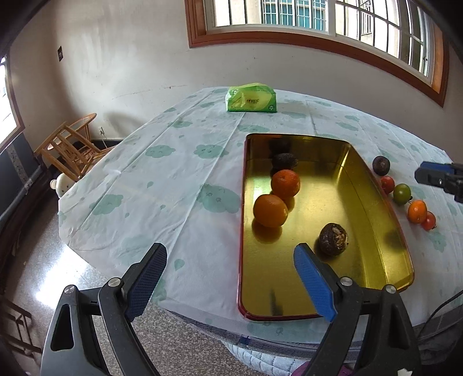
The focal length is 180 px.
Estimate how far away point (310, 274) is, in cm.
8.5
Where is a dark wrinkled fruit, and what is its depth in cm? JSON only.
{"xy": [333, 242], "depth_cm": 15.8}
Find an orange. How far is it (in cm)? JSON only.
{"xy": [270, 210], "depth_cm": 18.4}
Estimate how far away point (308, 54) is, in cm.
58.8
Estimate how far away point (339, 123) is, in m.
0.397
